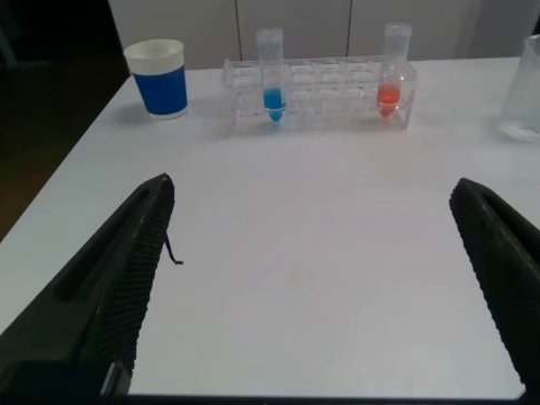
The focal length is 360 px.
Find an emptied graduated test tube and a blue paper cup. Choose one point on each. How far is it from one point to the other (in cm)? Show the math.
Emptied graduated test tube: pixel (270, 38), depth ≈ 42.7 cm
Blue paper cup: pixel (153, 68), depth ≈ 46.3 cm
Offset in the image plane ≈ 15.2 cm
Depth offset = 46.3 − 42.7 = 3.6 cm
Total distance = √(offset in the image plane² + depth offset²) = √(15.2² + 3.6²) = 15.6 cm
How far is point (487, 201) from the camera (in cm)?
10.0
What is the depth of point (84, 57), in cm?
284.0
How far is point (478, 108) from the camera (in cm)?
51.0
